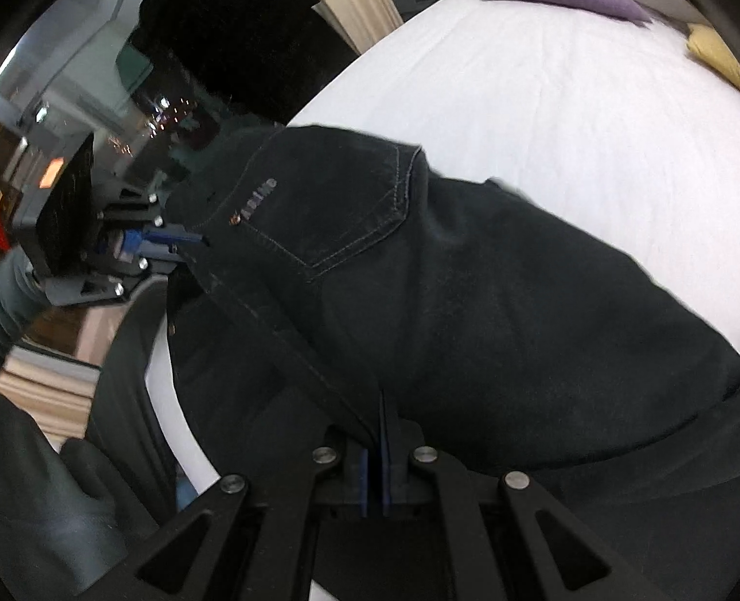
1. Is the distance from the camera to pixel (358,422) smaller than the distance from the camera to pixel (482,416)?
yes
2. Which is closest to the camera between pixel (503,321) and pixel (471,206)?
pixel (503,321)
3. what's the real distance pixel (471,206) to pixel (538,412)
12 centimetres
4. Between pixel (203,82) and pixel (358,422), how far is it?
116 centimetres
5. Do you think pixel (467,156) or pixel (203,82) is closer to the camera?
pixel (467,156)
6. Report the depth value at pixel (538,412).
11 centimetres
